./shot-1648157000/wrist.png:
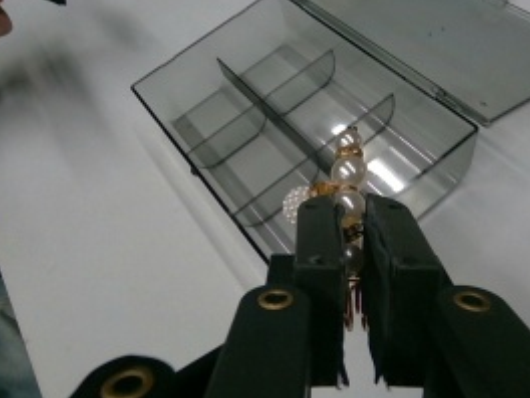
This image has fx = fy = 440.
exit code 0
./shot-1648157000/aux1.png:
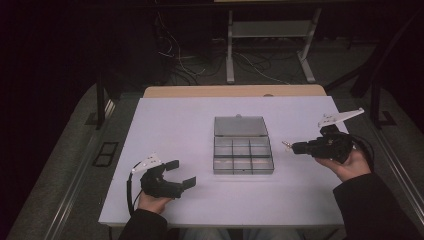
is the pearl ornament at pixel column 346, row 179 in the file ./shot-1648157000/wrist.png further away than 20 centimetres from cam no
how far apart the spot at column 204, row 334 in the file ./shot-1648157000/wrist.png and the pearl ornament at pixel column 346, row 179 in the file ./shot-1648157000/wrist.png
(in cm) distance from the spot at column 204, row 334 in the file ./shot-1648157000/wrist.png to the pearl ornament at pixel column 346, row 179 in the file ./shot-1648157000/wrist.png is roughly 17.7 centimetres
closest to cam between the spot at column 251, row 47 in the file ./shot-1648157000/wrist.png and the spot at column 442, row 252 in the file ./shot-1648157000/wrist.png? In the comparison between the spot at column 251, row 47 in the file ./shot-1648157000/wrist.png and the spot at column 442, row 252 in the file ./shot-1648157000/wrist.png, the closer to the camera is the spot at column 442, row 252 in the file ./shot-1648157000/wrist.png.
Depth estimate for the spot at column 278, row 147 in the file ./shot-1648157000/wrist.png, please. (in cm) The spot at column 278, row 147 in the file ./shot-1648157000/wrist.png sits 29.4 centimetres from the camera.
